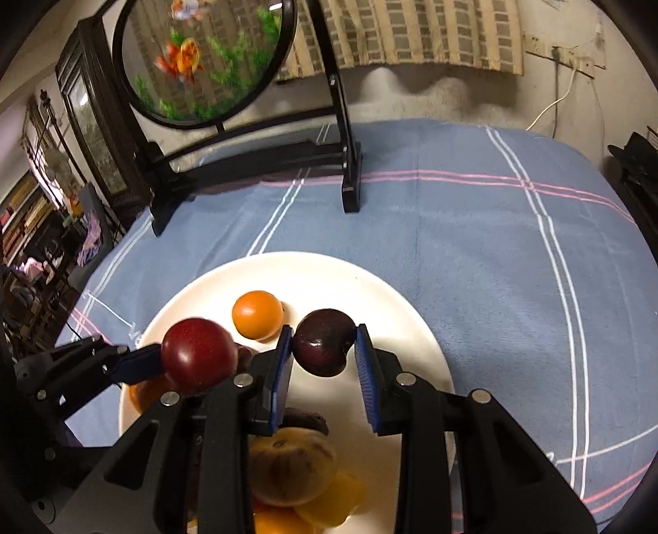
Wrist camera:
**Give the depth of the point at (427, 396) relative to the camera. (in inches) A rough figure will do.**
Depth: 3 inches.

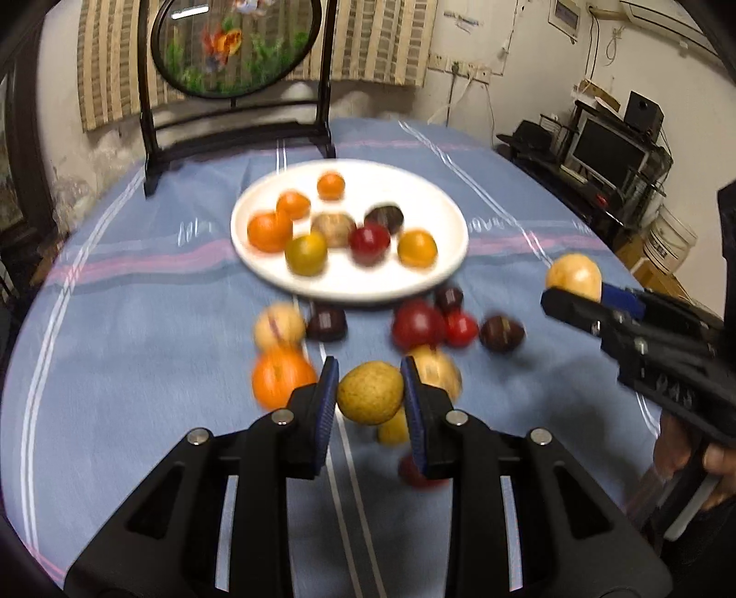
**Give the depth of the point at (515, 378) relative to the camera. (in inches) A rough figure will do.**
Depth: 8 inches.

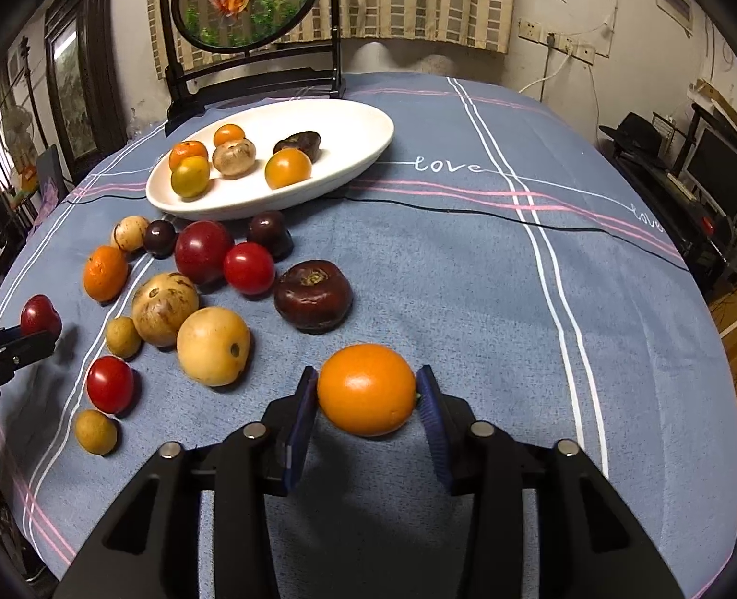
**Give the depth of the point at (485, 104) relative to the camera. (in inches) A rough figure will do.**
Depth: 15 inches.

